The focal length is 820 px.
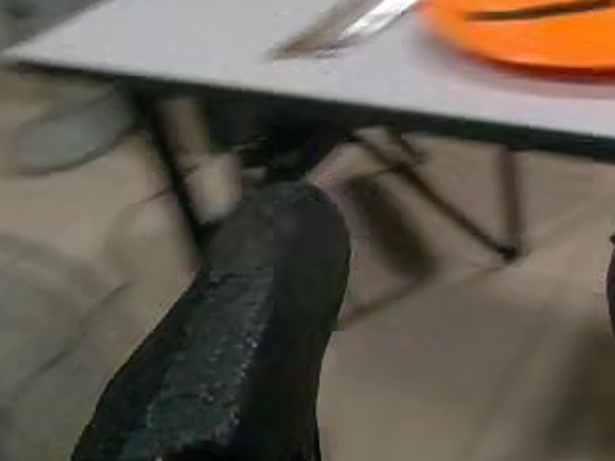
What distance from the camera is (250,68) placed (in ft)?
1.709

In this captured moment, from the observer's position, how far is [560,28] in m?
0.440

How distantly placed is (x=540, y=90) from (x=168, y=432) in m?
0.371

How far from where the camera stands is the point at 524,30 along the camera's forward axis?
44.5 cm

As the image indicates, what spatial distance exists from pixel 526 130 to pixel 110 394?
1.117 feet

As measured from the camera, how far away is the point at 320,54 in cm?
50.9

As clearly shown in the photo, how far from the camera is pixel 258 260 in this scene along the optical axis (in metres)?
0.078

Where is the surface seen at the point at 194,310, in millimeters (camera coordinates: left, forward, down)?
(9, 72, 7)

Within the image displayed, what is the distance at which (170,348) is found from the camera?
6.9cm

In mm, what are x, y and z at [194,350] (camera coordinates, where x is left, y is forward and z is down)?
(9, 68, 10)

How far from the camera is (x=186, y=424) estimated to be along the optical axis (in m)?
0.062

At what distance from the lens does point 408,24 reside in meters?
0.505

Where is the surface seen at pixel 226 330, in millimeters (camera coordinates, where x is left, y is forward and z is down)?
(7, 69, 8)

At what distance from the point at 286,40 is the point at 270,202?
467 mm

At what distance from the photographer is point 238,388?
0.065 m
